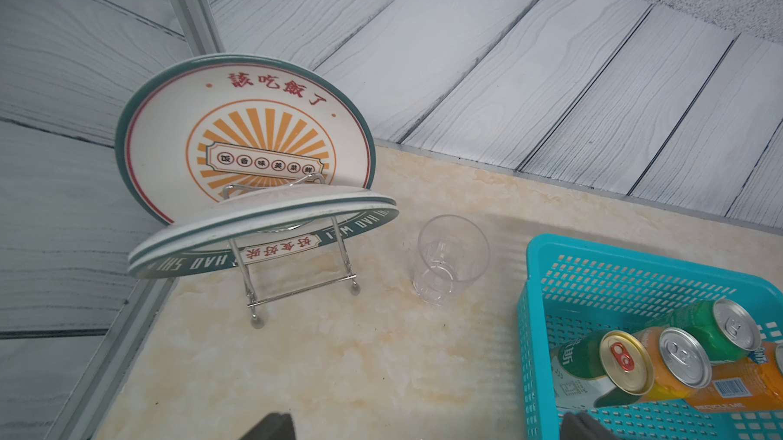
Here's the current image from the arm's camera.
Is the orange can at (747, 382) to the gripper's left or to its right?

Pretty sure it's right.

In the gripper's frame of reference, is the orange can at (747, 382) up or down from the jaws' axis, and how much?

Shift 16.3 centimetres down.

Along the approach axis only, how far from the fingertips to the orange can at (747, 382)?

Still 15.4 centimetres.

